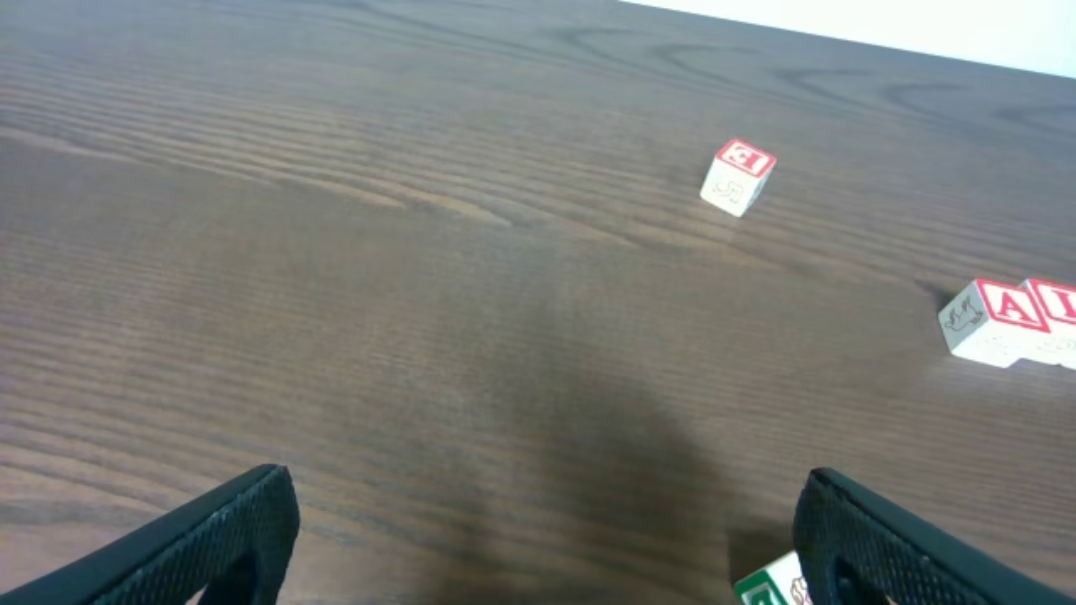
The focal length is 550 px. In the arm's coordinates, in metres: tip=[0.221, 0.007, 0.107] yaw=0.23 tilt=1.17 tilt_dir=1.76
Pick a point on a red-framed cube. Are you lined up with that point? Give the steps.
Red-framed cube: at (737, 177)
Where the gripper would land if lowered vertically: below the image
Gap right in the image ≈ 0.125 m
Gap up in the image ≈ 0.233 m
Image right, in the arm's axes = (cos(yaw), sin(yaw)) = (cos(0.23), sin(0.23)) = (0.974, 0.228)
Image up, in the arm's axes = (-sin(yaw), cos(yaw)) = (-0.228, 0.974)
Move = gap right × image right + gap up × image up = 0.125 × (0.974, 0.228) + 0.233 × (-0.228, 0.974) = (0.069, 0.255) m
New position = tip + move = (0.221, 0.007) + (0.069, 0.255) = (0.290, 0.262) m
Length of the move = √(0.069² + 0.255²) = 0.264 m
Lined up (within 0.02 m)? 0.264 ≥ 0.02, so no
